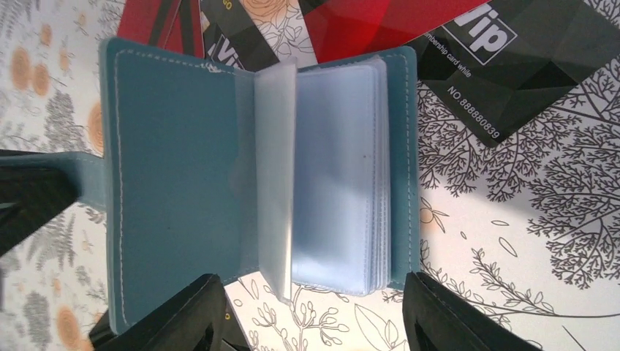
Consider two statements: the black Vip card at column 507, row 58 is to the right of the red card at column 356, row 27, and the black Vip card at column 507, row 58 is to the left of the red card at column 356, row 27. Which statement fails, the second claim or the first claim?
the second claim
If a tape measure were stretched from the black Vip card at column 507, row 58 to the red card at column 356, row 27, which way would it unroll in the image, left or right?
left
